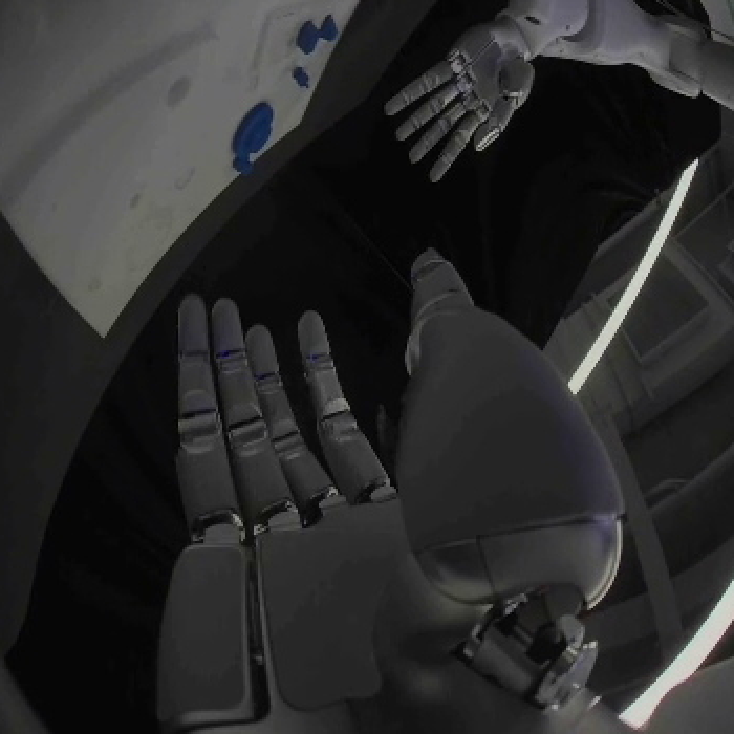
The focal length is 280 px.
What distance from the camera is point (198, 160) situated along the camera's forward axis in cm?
22.2

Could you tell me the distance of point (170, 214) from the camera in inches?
9.48

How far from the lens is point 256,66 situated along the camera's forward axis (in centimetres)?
18.7

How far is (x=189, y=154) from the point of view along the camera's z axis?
20.3cm

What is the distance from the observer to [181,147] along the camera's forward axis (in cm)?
18.5

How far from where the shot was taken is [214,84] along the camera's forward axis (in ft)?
0.534
